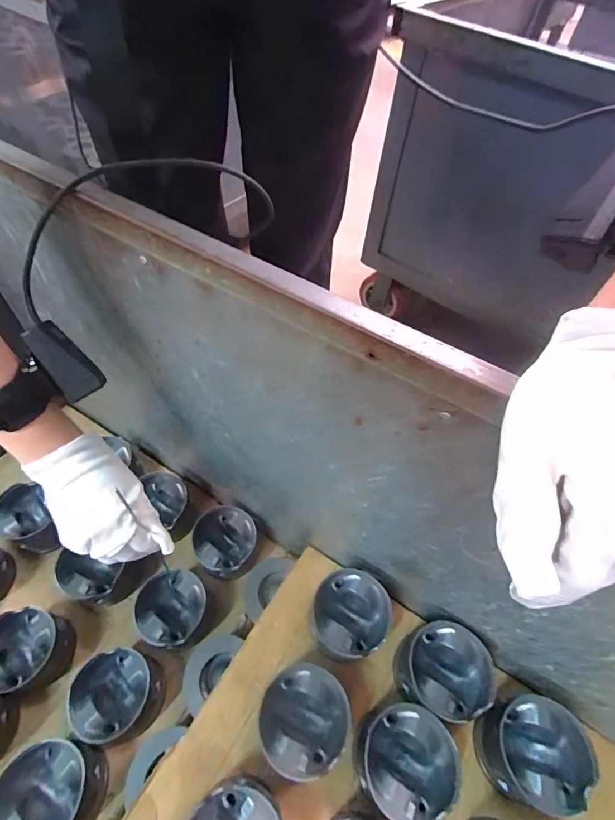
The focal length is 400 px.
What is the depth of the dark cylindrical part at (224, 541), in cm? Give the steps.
Edges: (224, 504), (224, 578)
Physical size: about 10.9 cm
Size in pixels = 578 - 504 = 74 px
Depth = focal length * physical size / size in pixels = 400 * 10.9 / 74 = 58.9 cm
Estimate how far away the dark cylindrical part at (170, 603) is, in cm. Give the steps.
Edges: (169, 569), (169, 649)
Physical size: about 10.8 cm
Size in pixels = 649 - 569 = 80 px
Depth = focal length * physical size / size in pixels = 400 * 10.8 / 80 = 54.0 cm
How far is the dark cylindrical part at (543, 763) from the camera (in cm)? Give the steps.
Edges: (476, 755), (595, 755)
Physical size: about 12.1 cm
Size in pixels = 595 - 476 = 119 px
Depth = focal length * physical size / size in pixels = 400 * 12.1 / 119 = 40.7 cm
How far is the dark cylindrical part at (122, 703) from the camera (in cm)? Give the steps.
Edges: (115, 648), (114, 742)
Physical size: about 11.2 cm
Size in pixels = sqrt((115 - 114)^2 + (742 - 648)^2) = 94 px
Depth = focal length * physical size / size in pixels = 400 * 11.2 / 94 = 47.7 cm
